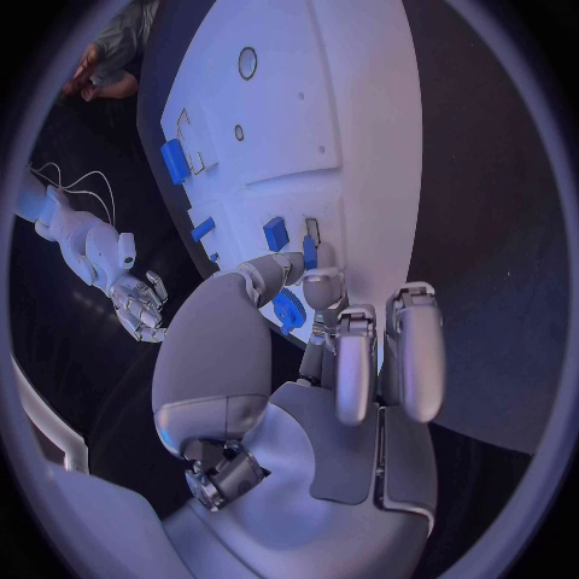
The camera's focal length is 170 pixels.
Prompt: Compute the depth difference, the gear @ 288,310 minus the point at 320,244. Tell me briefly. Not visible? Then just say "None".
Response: About 9 cm.

